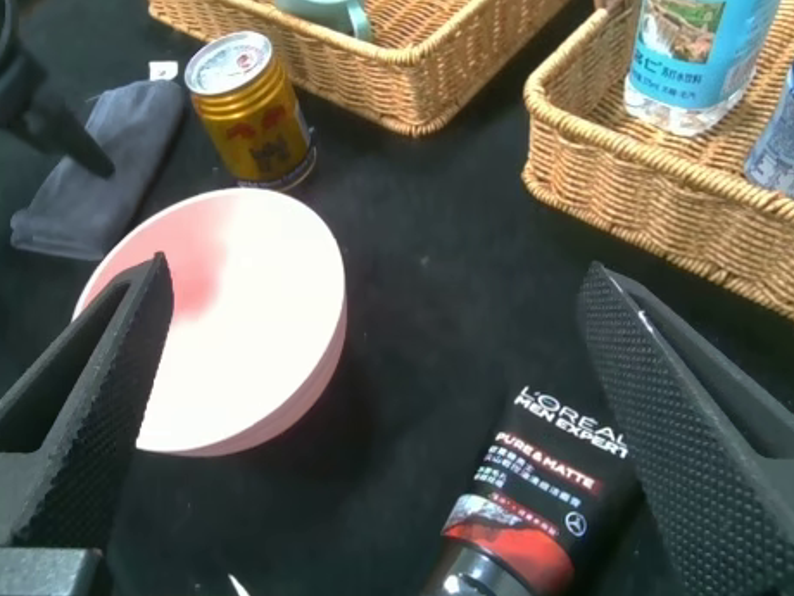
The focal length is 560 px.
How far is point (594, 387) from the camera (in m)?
0.282
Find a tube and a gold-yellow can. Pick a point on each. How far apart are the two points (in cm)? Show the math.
Tube: at (556, 482), depth ≈ 24.1 cm
Gold-yellow can: at (235, 76), depth ≈ 34.7 cm
Offset across the image ≈ 26.9 cm
Depth offset = 34.7 - 24.1 = 10.6 cm
Total distance = sqrt(offset across the image^2 + depth offset^2) = sqrt(26.9^2 + 10.6^2) = 28.9 cm
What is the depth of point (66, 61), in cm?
59.3
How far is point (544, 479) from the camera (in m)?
0.242
